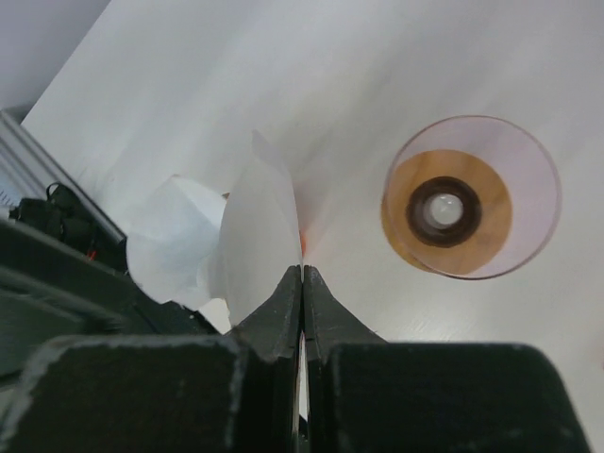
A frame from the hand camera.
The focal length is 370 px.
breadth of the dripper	154 mm
